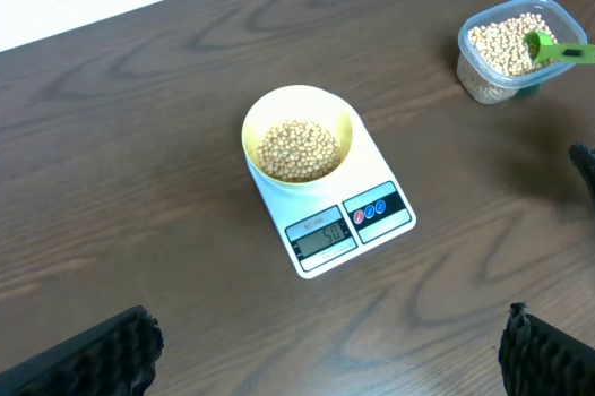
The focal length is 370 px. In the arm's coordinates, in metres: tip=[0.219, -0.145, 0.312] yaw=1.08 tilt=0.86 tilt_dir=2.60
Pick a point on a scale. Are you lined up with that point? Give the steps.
Scale: pixel (339, 214)
Going straight down, the gripper lands at: (316, 352)
Error right in the picture ~ 0.023 m
Error up in the picture ~ 0.147 m
Picture right, in the arm's axes = (cos(yaw), sin(yaw)) = (cos(1.08), sin(1.08)) = (0.471, 0.882)
Picture up, in the arm's axes = (-sin(yaw), cos(yaw)) = (-0.882, 0.471)
Move = error right * picture right + error up * picture up = 0.023 * (0.471, 0.882) + 0.147 * (-0.882, 0.471) = (-0.119, 0.090) m
Goal = tip + move = (0.219, -0.145) + (-0.119, 0.090) = (0.100, -0.055) m
Length of the move = sqrt((-0.119)**2 + 0.090**2) = 0.149 m
Lined up (within 0.02 m)? 0.149 >= 0.02, so no
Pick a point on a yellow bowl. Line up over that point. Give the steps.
Yellow bowl: pixel (298, 102)
Going straight down, the gripper lands at: (316, 352)
Error right in the picture ~ -0.028 m
Error up in the picture ~ 0.262 m
Picture right, in the arm's axes = (cos(yaw), sin(yaw)) = (cos(1.08), sin(1.08)) = (0.471, 0.882)
Picture up, in the arm's axes = (-sin(yaw), cos(yaw)) = (-0.882, 0.471)
Move = error right * picture right + error up * picture up = -0.028 * (0.471, 0.882) + 0.262 * (-0.882, 0.471) = (-0.244, 0.099) m
Goal = tip + move = (0.219, -0.145) + (-0.244, 0.099) = (-0.025, -0.046) m
Length of the move = sqrt((-0.244)**2 + 0.099**2) = 0.263 m
Lined up before moving (within 0.02 m)? 0.263 >= 0.02, so no
